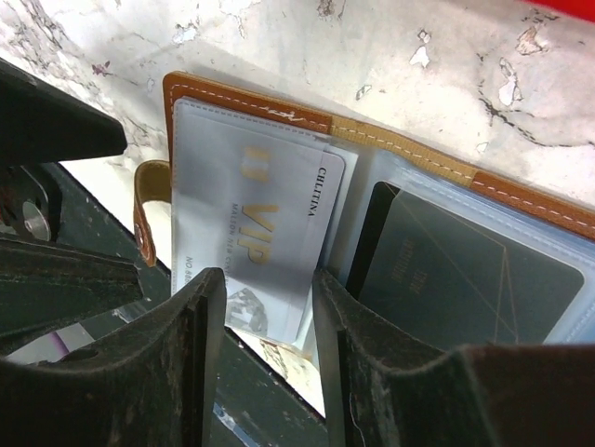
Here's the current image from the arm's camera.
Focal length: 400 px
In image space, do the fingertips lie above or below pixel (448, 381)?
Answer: above
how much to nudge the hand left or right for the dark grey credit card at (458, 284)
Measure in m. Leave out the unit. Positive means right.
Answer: 0.056
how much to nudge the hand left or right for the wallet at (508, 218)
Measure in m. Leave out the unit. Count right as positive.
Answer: 0.063
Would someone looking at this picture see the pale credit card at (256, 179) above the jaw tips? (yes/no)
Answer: yes
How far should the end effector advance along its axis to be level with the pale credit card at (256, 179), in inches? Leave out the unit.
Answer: 0.5
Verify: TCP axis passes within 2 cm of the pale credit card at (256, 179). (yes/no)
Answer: no
